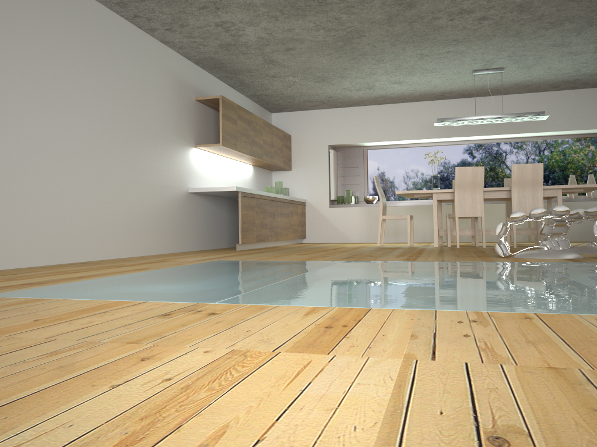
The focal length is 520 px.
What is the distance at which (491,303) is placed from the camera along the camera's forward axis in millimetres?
1826

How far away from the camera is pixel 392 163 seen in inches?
374

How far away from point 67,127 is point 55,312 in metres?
3.14

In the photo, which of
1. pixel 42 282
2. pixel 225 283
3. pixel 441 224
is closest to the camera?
pixel 225 283

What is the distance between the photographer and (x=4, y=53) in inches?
151

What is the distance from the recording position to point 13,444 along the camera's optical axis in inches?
26.4

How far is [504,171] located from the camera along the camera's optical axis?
8.98 meters

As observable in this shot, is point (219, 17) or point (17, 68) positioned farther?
point (219, 17)

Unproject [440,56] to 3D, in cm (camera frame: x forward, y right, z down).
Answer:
(662, 182, -194)

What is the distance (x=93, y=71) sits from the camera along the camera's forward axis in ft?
15.8

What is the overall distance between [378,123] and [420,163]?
1.07 meters

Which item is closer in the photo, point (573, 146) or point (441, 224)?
point (441, 224)

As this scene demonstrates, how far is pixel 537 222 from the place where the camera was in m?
6.58

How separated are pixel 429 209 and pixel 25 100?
659 centimetres

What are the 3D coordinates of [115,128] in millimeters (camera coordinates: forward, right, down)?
(5108, -1812, -789)

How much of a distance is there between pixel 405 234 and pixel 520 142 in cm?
253

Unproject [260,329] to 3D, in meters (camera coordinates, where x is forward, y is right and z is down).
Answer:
(1.41, -0.10, 0.33)

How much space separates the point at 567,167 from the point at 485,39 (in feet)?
12.3

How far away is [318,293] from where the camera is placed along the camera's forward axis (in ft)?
7.10

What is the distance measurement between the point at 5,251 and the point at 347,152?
6.77 metres

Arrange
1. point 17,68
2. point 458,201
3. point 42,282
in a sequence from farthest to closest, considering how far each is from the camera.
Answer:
point 458,201, point 17,68, point 42,282

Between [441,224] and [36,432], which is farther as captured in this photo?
[441,224]

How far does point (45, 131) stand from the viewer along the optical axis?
13.8 feet
